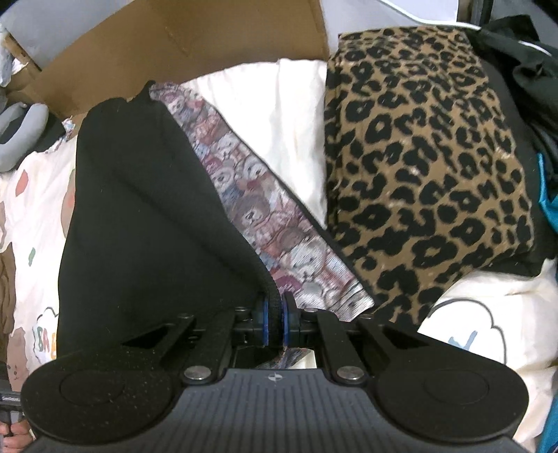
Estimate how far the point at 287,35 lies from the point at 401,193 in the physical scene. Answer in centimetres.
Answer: About 30.7cm apart.
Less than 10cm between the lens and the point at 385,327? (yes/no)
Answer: yes
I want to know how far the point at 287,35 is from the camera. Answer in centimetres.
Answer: 30.8cm.
